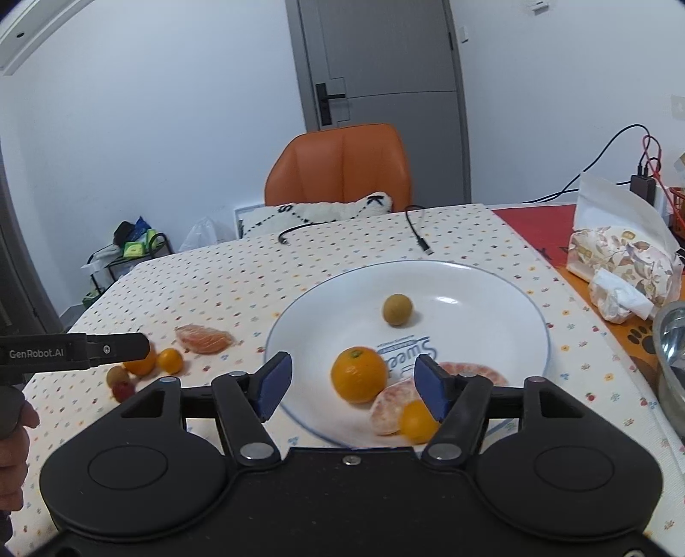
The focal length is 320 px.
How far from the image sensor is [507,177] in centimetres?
125.7

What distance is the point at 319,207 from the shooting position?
0.90 meters

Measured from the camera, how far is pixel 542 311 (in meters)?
0.26

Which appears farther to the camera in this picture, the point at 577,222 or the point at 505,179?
the point at 505,179

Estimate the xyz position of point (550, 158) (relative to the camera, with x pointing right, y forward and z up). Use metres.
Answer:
(0.701, 0.911, 0.438)

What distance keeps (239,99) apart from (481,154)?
1.32 m

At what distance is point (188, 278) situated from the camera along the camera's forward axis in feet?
1.50

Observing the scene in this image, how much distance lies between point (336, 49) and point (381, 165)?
1.01m

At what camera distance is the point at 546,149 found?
3.012 ft

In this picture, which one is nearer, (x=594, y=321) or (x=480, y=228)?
(x=594, y=321)

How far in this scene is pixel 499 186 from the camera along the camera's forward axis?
1.37m

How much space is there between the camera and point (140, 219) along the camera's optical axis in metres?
1.64

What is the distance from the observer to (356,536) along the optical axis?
0.04m

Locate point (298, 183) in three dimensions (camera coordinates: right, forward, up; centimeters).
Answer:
(-16.9, 96.7, 31.2)

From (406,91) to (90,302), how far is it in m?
2.42

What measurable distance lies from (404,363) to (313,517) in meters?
0.20
